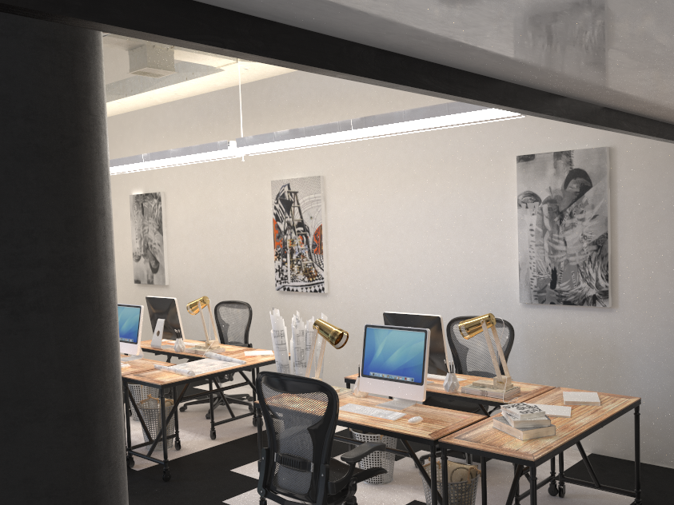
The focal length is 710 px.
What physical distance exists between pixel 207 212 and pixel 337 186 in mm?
2112

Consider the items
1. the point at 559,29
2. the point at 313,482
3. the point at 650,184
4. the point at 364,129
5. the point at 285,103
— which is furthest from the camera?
the point at 285,103

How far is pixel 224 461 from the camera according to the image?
556 cm

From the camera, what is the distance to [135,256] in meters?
9.49

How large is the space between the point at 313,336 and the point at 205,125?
15.1 feet

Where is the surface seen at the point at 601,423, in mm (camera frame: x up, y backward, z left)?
(-916, -3763, -1420)

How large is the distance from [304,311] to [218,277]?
57.0 inches

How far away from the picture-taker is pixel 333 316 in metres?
7.18

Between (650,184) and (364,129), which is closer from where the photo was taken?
(364,129)

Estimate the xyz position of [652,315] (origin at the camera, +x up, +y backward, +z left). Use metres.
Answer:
(-0.45, -5.05, -2.27)

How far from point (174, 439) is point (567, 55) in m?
5.15

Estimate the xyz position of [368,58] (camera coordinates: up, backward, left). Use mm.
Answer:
(500, -1840, -83)

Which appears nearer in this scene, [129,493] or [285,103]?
[129,493]

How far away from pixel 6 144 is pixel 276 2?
0.92 meters

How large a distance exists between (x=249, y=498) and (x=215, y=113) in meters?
4.85

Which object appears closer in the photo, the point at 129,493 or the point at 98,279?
the point at 98,279

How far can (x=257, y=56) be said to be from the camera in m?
1.57

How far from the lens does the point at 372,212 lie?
6753 mm

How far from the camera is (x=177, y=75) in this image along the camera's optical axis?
6182mm

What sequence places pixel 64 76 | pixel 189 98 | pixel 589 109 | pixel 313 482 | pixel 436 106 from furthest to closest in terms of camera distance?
1. pixel 189 98
2. pixel 436 106
3. pixel 313 482
4. pixel 589 109
5. pixel 64 76

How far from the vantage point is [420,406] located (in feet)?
13.8

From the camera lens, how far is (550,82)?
7.94 feet

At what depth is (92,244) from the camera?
2086mm
